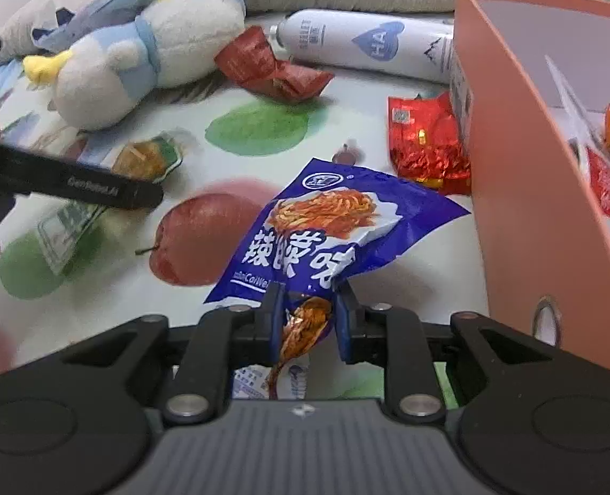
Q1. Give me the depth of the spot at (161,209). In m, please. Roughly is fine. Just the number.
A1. 0.29

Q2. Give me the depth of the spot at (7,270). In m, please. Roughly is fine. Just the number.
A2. 0.26

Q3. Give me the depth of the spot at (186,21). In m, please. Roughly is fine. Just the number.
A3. 0.33

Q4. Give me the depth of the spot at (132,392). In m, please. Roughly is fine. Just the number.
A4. 0.07

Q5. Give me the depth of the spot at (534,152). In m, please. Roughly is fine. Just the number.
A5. 0.14

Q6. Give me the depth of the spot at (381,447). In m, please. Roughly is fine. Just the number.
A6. 0.05

